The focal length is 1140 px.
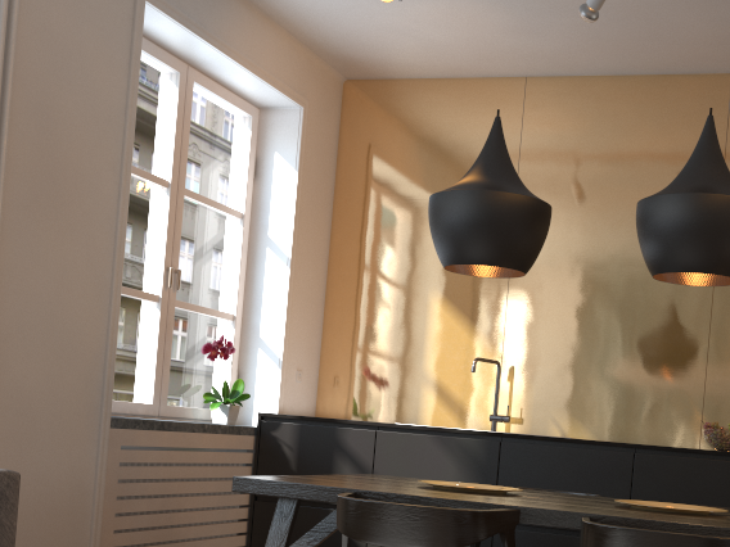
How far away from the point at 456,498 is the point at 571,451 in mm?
2039

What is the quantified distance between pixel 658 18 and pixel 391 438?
227cm

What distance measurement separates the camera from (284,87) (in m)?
5.96

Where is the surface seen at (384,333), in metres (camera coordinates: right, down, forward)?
(0.11, 0.33, 6.29)

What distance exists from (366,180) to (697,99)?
183cm

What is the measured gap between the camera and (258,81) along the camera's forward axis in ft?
19.0

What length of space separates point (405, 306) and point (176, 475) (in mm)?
1750

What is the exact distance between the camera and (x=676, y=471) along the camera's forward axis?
4881 millimetres

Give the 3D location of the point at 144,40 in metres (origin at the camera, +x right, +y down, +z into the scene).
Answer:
(-0.95, -1.00, 5.28)

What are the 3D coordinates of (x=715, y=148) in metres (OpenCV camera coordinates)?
(1.09, -0.39, 3.55)

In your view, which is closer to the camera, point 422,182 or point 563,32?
point 563,32

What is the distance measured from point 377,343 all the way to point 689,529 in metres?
3.53

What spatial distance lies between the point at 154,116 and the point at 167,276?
158 feet

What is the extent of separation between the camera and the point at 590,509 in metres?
3.19

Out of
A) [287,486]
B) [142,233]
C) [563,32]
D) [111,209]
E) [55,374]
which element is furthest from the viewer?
[142,233]

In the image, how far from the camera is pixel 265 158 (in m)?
6.20

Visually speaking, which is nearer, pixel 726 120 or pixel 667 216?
pixel 667 216

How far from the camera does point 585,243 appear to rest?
5931mm

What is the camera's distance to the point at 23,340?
4.19m

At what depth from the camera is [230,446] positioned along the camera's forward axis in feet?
18.1

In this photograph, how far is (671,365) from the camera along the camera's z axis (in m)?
5.65

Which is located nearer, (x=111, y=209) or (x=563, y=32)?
(x=111, y=209)

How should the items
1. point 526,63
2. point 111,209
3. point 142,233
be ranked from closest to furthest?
point 111,209 → point 526,63 → point 142,233
